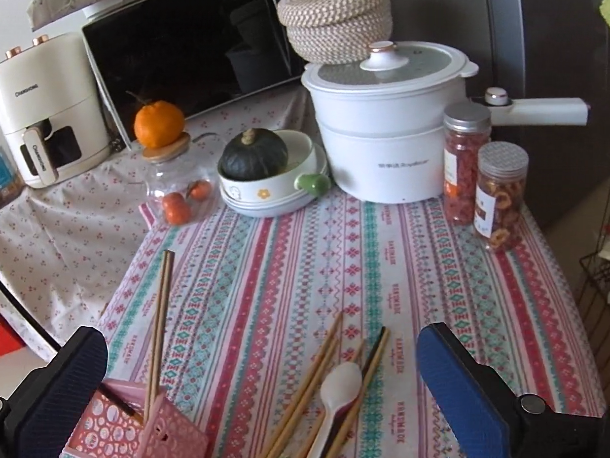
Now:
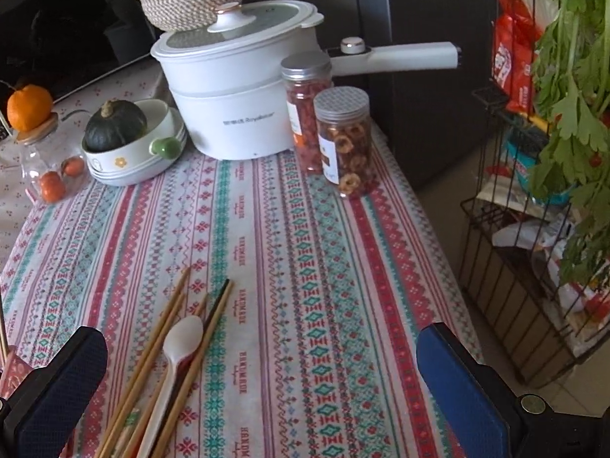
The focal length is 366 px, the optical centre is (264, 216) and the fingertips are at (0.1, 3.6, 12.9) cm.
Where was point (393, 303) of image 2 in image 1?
[540, 358]
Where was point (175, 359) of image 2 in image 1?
[333, 406]
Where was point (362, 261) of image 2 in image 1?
[512, 316]
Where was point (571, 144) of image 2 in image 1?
out of view
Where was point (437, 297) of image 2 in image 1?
[576, 354]
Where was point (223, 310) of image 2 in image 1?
[380, 359]
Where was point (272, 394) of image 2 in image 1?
[429, 444]
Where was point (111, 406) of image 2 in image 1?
[253, 450]
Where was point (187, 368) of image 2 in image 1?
[344, 416]
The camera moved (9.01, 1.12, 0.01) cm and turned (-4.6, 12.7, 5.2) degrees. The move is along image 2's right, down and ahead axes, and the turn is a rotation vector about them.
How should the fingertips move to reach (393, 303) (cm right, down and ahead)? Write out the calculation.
In image 1: (540, 358)
Lens distortion: too large to triangulate
Depth by eye ≈ 31.5 cm
Right of the camera ≈ 11.9 cm
Down from the camera ≈ 8.0 cm
From the fingertips = (right, down, depth) − fingertips = (11.9, 8.0, 31.5) − (0.1, 3.6, 12.9) = (11.8, 4.4, 18.6) cm
Would closing now pinch that exact spot? no
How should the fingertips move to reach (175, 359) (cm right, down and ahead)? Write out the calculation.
In image 1: (333, 406)
Lens distortion: too large to triangulate
Depth by eye ≈ 30.5 cm
Right of the camera ≈ -8.0 cm
Down from the camera ≈ 12.9 cm
From the fingertips = (right, down, depth) − fingertips = (-8.0, 12.9, 30.5) − (0.1, 3.6, 12.9) = (-8.1, 9.3, 17.6) cm
Would closing now pinch that exact spot? no
